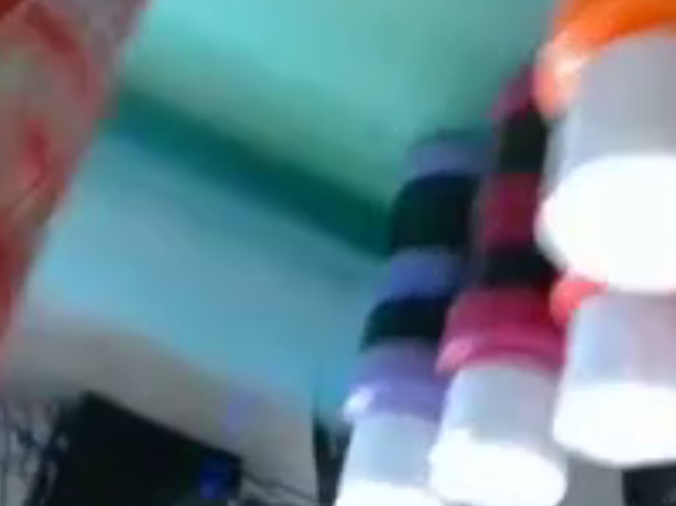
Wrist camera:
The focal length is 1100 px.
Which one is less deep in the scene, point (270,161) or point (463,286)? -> Point (463,286).
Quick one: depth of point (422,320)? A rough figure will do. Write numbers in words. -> Twenty-six centimetres.
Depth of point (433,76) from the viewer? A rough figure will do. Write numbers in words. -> Twenty-eight centimetres.
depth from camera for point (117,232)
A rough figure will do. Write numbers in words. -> Twenty-eight centimetres.
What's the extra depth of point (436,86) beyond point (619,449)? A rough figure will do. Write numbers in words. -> Nine centimetres.
